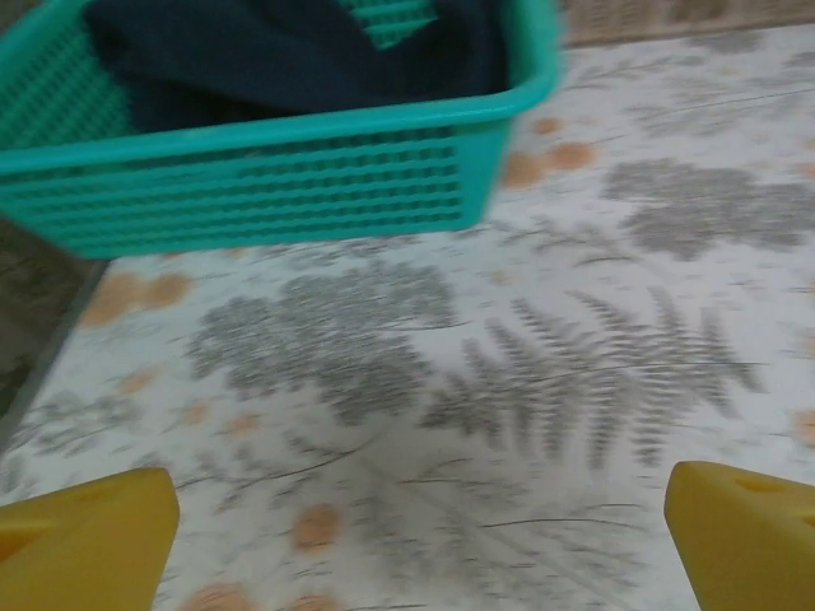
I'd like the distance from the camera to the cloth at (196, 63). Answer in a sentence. The cloth appears at a camera distance of 25.9 cm.
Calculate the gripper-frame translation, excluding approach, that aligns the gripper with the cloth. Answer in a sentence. Aiming the tool tip at the cloth without moving forward requires 11.6 cm left and 7.4 cm up.
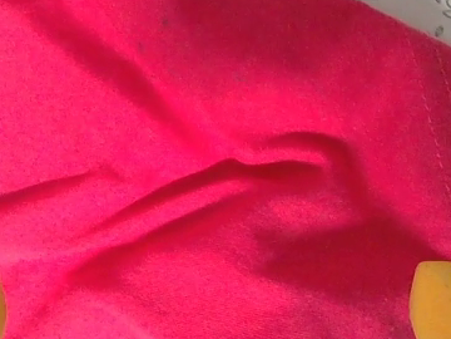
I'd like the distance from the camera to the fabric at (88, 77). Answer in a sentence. The fabric at (88, 77) appears at a camera distance of 18.2 cm.
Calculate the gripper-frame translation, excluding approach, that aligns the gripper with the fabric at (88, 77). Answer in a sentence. Aiming the tool tip at the fabric at (88, 77) without moving forward requires 4.2 cm left and 0.3 cm up.
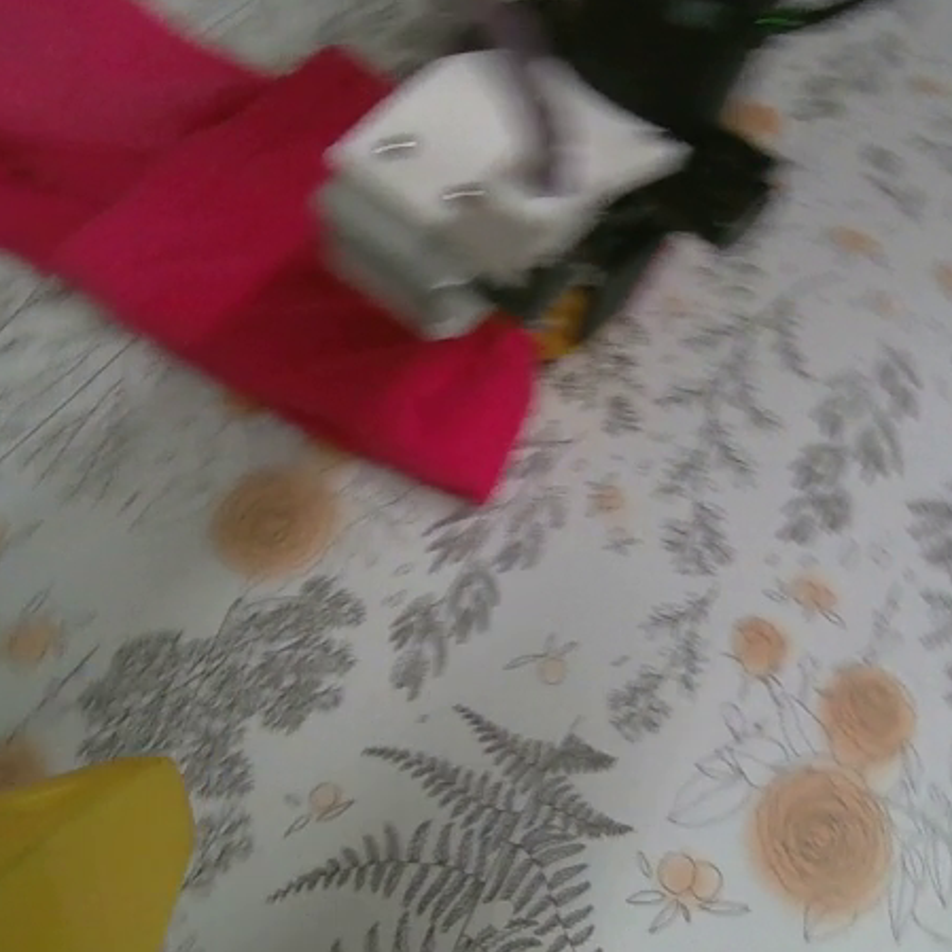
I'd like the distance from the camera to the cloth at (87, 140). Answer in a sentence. The cloth appears at a camera distance of 34.3 cm.
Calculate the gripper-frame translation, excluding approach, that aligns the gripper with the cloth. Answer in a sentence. Aiming the tool tip at the cloth without moving forward requires 21.0 cm left and 5.3 cm up.
